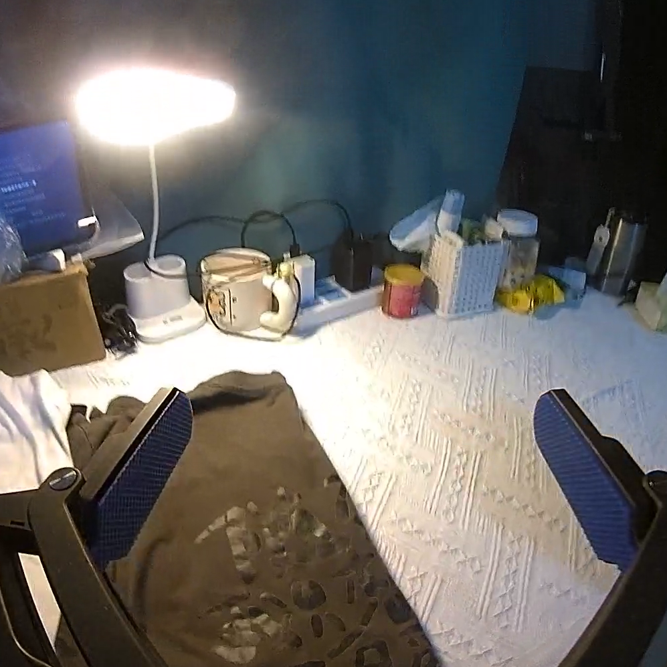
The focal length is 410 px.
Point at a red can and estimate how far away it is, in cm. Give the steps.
Location: (401, 290)
Edge pixels: (400, 318), (406, 264)
Span in pixels = √((406 - 400)² + (318 - 264)²) = 54 px
Real span ≈ 7.9 cm
Distance = focal length × real span / span in pixels = 410 × 7.9 / 54 = 60.0 cm
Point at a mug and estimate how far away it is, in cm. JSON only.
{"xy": [239, 294], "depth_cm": 49.9}
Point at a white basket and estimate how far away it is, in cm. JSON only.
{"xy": [467, 268], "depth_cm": 56.3}
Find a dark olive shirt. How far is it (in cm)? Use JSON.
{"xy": [246, 502], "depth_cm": 28.1}
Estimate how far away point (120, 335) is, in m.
0.441
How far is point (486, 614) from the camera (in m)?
0.216
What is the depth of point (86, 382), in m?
0.378
